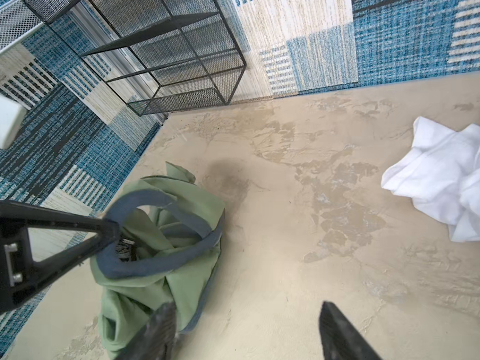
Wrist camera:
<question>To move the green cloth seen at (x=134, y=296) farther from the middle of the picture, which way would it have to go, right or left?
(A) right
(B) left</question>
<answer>B</answer>
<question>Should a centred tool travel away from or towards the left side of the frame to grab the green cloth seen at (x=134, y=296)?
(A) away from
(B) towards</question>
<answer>B</answer>
